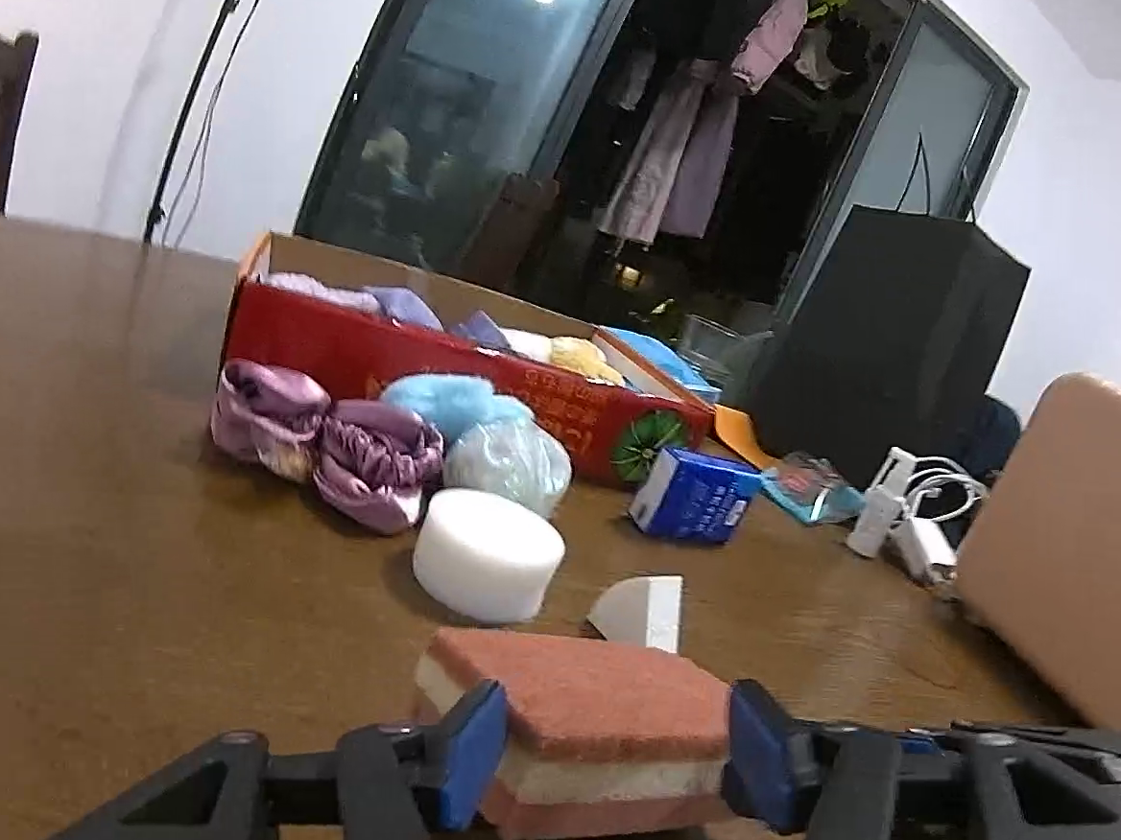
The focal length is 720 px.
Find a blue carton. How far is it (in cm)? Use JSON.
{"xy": [694, 503], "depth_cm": 44.1}
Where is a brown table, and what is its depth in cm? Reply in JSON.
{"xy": [97, 550], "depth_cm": 20.9}
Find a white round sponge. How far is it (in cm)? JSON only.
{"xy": [488, 556], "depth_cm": 27.8}
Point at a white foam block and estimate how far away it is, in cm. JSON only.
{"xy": [641, 614], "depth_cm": 29.5}
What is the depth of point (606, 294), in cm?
375.5
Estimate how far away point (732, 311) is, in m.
3.824
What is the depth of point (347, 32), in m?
1.473
